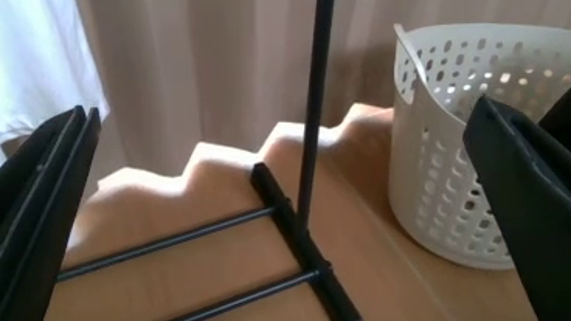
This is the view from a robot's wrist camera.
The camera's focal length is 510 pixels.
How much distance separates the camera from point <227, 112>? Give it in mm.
1051 millimetres
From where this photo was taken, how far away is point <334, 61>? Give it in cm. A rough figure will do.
108 centimetres
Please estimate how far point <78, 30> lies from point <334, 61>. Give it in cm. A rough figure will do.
58 centimetres
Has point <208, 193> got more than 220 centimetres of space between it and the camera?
no
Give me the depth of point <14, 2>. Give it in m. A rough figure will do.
0.54 metres
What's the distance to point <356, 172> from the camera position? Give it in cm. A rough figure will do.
115 centimetres
